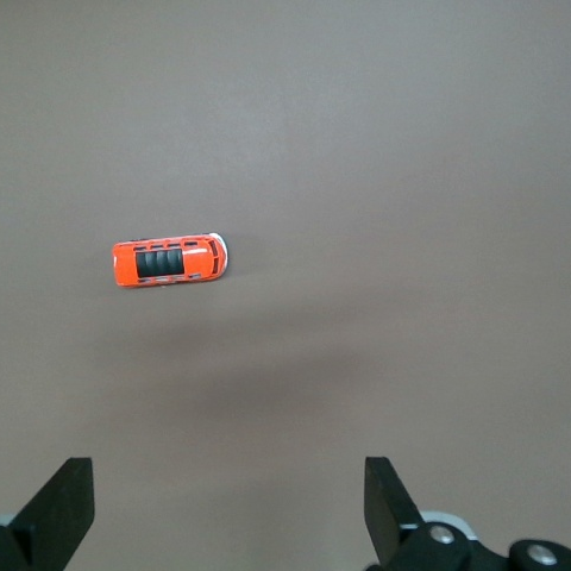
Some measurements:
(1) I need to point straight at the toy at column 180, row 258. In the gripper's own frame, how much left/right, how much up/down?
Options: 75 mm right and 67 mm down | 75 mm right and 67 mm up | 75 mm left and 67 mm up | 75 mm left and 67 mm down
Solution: 75 mm left and 67 mm up
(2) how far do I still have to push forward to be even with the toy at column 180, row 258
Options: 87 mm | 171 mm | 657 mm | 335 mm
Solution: 335 mm
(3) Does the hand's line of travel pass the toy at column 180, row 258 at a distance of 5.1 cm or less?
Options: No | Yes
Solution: No
